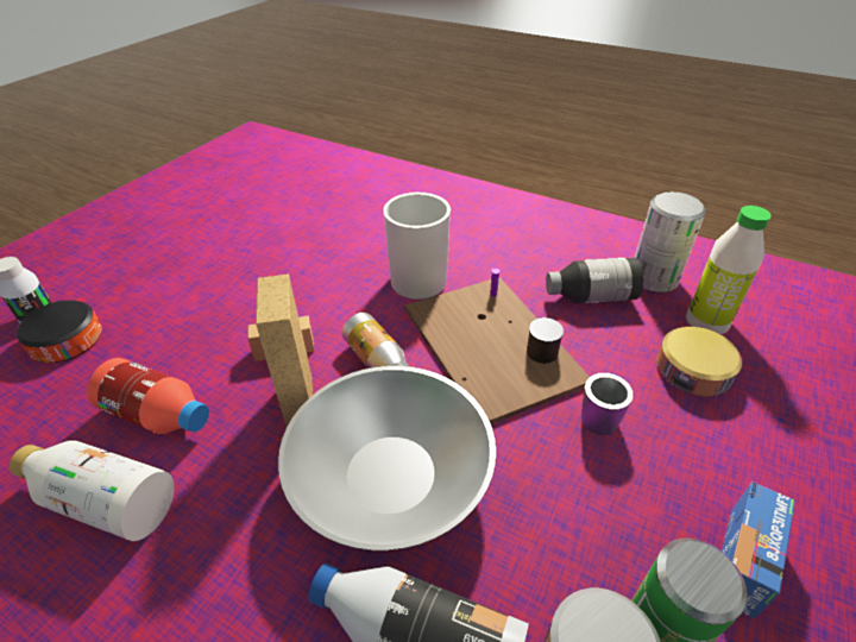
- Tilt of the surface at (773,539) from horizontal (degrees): 0 degrees
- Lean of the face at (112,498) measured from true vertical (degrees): 62 degrees
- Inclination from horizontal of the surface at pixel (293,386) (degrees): 90 degrees
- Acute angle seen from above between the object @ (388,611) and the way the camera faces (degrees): 68 degrees
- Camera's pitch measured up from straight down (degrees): 48 degrees
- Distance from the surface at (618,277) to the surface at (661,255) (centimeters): 6.6 cm
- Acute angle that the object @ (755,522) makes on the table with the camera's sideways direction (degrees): 57 degrees
